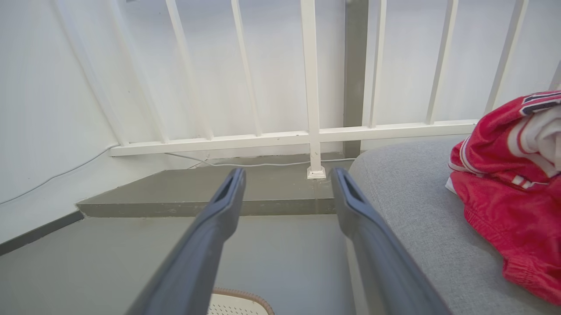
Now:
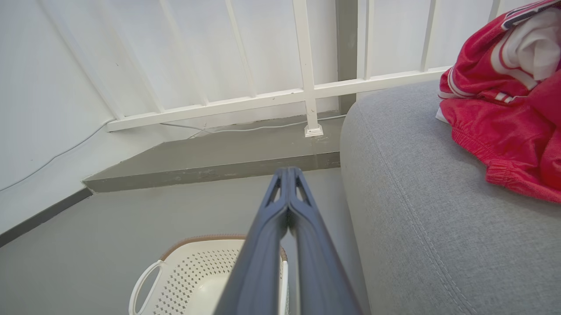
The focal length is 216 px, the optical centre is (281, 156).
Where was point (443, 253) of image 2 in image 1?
out of view
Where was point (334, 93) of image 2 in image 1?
[339, 138]
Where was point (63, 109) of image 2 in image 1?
[69, 131]
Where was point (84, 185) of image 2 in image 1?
[77, 208]
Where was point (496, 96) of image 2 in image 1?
[513, 180]
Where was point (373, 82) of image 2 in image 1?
[379, 130]
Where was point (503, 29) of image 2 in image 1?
[521, 115]
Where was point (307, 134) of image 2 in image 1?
[309, 176]
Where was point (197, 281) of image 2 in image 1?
out of view
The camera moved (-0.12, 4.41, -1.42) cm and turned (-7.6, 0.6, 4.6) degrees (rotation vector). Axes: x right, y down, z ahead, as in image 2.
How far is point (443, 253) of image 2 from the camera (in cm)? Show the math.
Same point in image 1: out of view, so can't triangulate
Depth by eye ~ 20.3 cm
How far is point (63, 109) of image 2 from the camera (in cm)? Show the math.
Same point in image 1: (69, 131)
Lens distortion: too large to triangulate
Depth by eye ~ 76.3 cm
